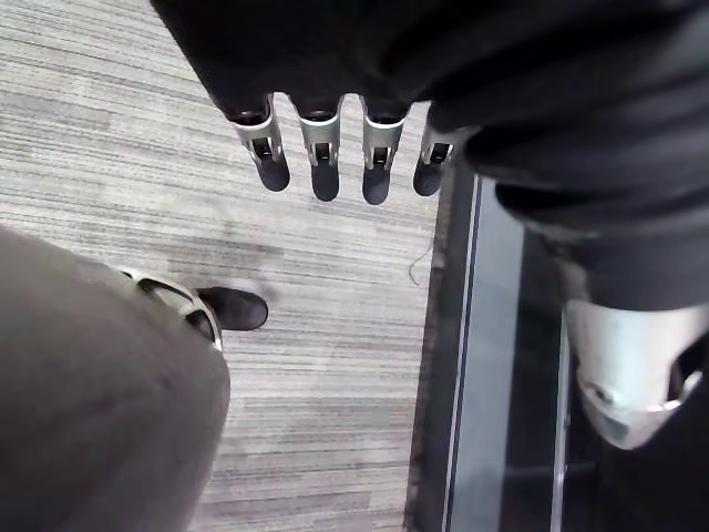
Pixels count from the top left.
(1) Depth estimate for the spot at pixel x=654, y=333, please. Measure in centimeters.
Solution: It's about 8.1 centimeters away.
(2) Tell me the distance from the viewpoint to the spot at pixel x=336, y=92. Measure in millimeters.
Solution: 80 millimeters from the camera.
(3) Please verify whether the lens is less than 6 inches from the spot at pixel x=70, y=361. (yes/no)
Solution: Yes
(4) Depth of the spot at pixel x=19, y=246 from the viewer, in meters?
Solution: 0.133 meters or so.
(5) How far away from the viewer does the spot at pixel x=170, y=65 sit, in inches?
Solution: Somewhere near 20.2 inches.
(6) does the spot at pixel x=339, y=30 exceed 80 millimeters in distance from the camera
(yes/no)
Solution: No
